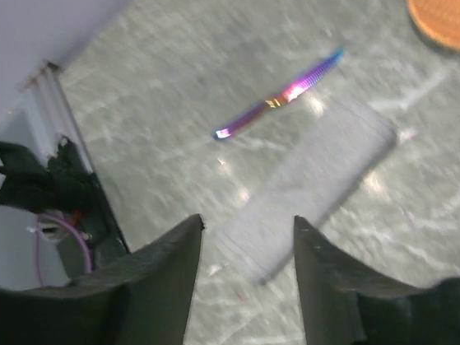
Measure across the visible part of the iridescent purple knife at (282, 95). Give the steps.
Physical size ≈ 20.1 cm
Endpoints: (218, 139), (339, 58)
Size in pixels = √((339 - 218)² + (139 - 58)²) = 146 px
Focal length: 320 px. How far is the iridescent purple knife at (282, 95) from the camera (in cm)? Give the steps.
Distance = focal length × physical size / size in pixels = 320 × 20.1 / 146 = 44.1 cm
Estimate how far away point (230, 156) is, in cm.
46.6
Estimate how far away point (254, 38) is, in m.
0.482
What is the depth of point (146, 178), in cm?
51.7
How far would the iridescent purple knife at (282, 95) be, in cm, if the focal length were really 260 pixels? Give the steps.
Distance = focal length × physical size / size in pixels = 260 × 20.1 / 146 = 35.8 cm
